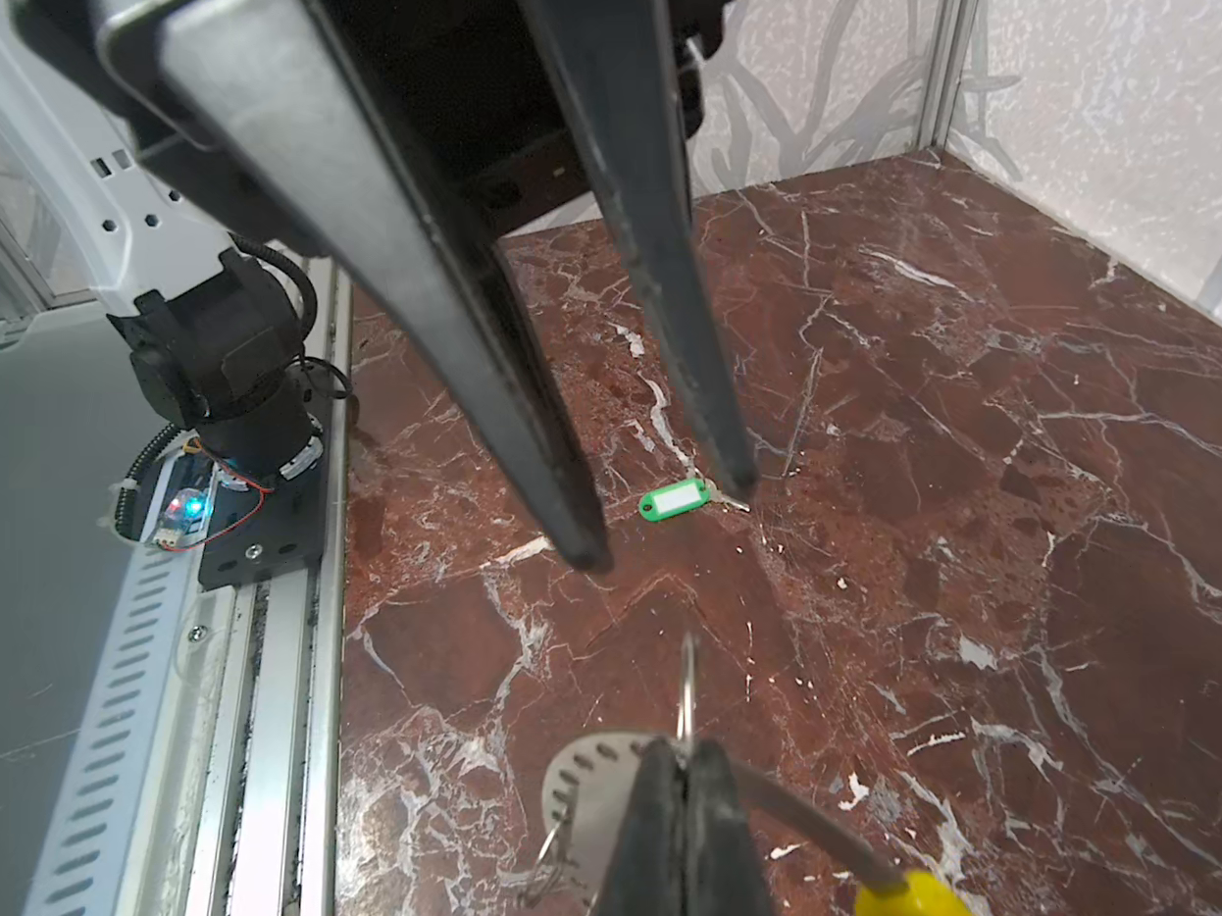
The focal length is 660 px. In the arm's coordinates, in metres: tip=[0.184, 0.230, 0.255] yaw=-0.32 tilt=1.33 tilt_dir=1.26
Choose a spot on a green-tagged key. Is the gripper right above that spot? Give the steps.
Green-tagged key: pixel (676, 498)
Spot straight below the gripper: below the image
Offset right in the image: about -0.002 m
Offset up in the image: about 0.258 m
Image right, in the arm's axes = (cos(yaw), sin(yaw)) = (cos(-0.32), sin(-0.32)) = (0.949, -0.315)
Image up, in the arm's axes = (-sin(yaw), cos(yaw)) = (0.315, 0.949)
Move = offset right * image right + offset up * image up = -0.002 * (0.949, -0.315) + 0.258 * (0.315, 0.949) = (0.079, 0.245) m
Goal = tip + move = (0.184, 0.230) + (0.079, 0.245) = (0.263, 0.475) m
Distance to move = sqrt(0.079^2 + 0.245^2) = 0.257 m
Lined up (within 0.02 m)? 0.257 >= 0.02, so no
